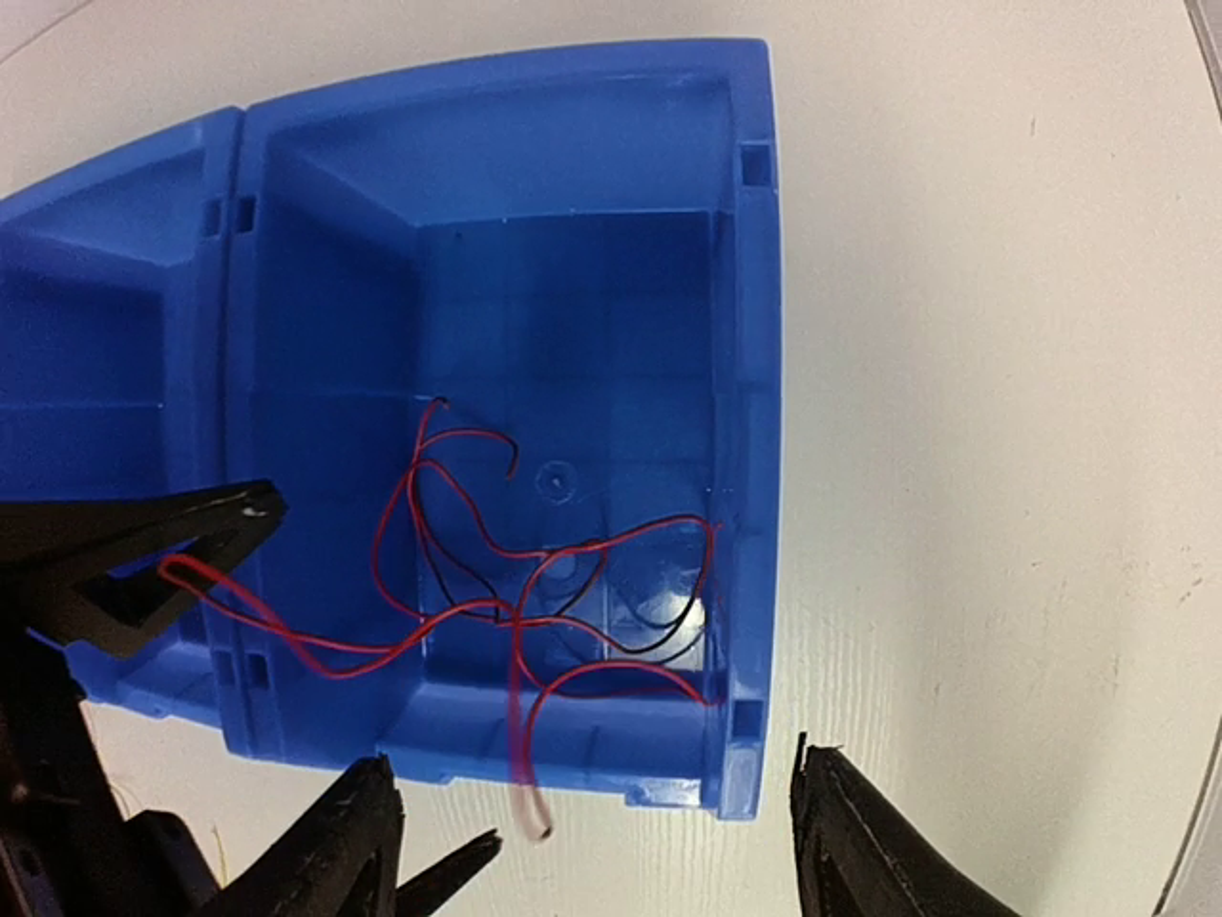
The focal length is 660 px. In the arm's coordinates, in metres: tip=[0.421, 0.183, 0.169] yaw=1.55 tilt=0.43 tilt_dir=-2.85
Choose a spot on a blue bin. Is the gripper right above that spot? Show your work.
Blue bin: pixel (531, 239)
Where the gripper would land: (652, 564)
Error right in the picture ≈ -0.049 m
Error up in the picture ≈ 0.134 m
Picture right, in the arm's axes = (cos(yaw), sin(yaw)) = (cos(1.55), sin(1.55)) = (0.021, 1.000)
Picture up, in the arm's axes = (-sin(yaw), cos(yaw)) = (-1.000, 0.021)
Move = error right * picture right + error up * picture up = -0.049 * (0.021, 1.000) + 0.134 * (-1.000, 0.021) = (-0.135, -0.046) m
New position = tip + move = (0.421, 0.183) + (-0.135, -0.046) = (0.286, 0.137) m
Distance to move = sqrt((-0.135)^2 + (-0.046)^2) = 0.143 m
Lined up (within 0.02 m)? 0.143 >= 0.02, so no
